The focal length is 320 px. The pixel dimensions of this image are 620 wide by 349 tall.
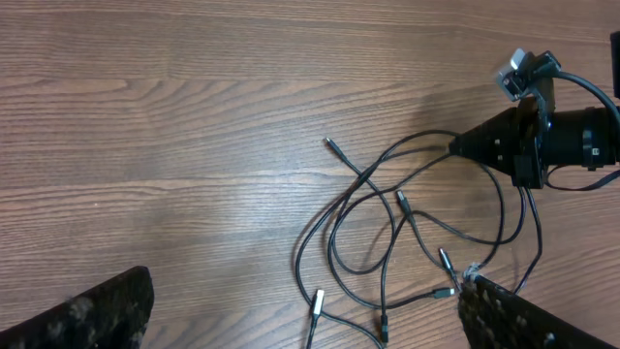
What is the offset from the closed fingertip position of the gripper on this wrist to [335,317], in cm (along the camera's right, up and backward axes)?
(3.2, -14.4, -29.5)

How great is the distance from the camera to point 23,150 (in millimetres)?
336

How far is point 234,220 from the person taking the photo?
0.380m

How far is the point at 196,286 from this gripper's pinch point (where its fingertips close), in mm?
308

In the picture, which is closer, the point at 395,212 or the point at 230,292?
the point at 230,292

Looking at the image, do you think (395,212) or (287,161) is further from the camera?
(395,212)

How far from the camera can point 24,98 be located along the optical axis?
0.344 metres

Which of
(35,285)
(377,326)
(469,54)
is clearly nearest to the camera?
(35,285)

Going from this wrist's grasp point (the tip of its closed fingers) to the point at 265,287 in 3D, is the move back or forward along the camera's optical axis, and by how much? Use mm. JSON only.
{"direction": "forward", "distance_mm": 282}

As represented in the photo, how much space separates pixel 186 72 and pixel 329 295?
33.2 centimetres

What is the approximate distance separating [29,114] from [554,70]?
0.552 m

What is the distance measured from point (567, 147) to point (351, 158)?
233 millimetres

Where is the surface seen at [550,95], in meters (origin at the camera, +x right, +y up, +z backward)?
(0.249, 0.082, -0.323)

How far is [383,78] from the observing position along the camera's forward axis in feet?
1.516

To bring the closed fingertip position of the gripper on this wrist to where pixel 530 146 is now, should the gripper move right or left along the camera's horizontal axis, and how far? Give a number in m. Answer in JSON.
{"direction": "right", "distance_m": 0.222}

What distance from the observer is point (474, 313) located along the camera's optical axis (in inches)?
3.50

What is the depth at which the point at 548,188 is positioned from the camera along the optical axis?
1.667 feet

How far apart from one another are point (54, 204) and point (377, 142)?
1.286 ft

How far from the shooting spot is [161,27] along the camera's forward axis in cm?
39.3

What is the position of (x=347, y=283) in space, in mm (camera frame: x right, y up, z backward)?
(46, -139, -403)

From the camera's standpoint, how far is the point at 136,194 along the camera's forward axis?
1.170ft

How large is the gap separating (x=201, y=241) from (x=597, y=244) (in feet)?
2.039

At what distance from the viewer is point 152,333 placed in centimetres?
34.0

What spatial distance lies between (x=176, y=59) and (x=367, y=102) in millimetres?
258

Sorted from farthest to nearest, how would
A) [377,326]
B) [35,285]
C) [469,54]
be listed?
[469,54]
[377,326]
[35,285]

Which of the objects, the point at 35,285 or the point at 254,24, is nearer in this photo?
the point at 35,285

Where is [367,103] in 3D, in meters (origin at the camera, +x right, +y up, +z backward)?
(0.081, 0.102, -0.449)
